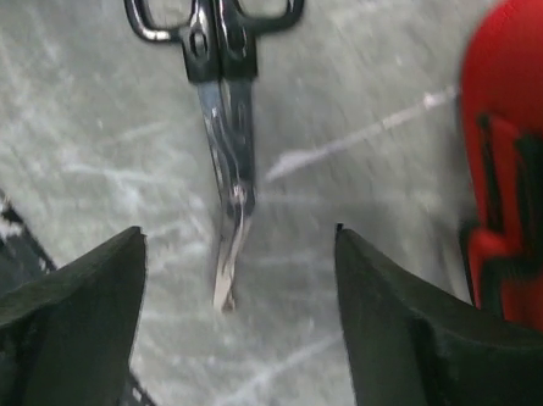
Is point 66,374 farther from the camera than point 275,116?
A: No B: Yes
A
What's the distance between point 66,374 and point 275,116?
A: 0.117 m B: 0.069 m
A
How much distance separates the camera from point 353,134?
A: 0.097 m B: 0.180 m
B
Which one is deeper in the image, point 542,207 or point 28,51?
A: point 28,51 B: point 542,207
A
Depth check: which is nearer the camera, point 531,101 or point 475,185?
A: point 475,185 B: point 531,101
B
